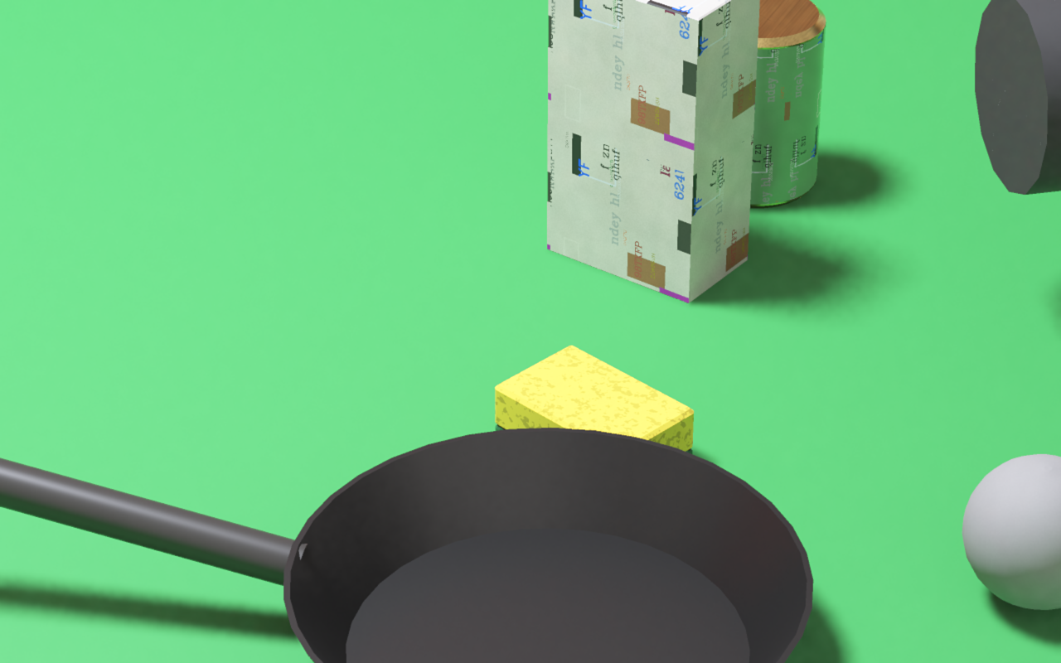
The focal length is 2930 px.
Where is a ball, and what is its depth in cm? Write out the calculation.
Position in the image: (1018, 531)
Edges: (1011, 459), (1011, 603)
Size in pixels = 603 - 459 = 144 px
True size: about 6.7 cm
Distance from the camera = focal length * true size / size in pixels = 2930 * 6.7 / 144 = 136.3 cm
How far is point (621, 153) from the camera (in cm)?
159.3
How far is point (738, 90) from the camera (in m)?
1.578
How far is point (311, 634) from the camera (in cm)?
130.9
